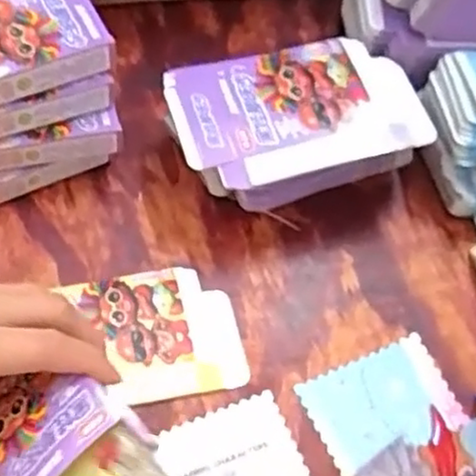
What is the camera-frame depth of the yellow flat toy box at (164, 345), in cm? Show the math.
Edges: (56, 289), (249, 379)
Physical size across the view ~ 13.2 cm
Size in pixels = sqrt((249 - 56)**2 + (379 - 289)**2) = 213 px
Focal length ~ 680 px
Depth = focal length * physical size / size in pixels = 680 * 13.2 / 213 = 42.1 cm
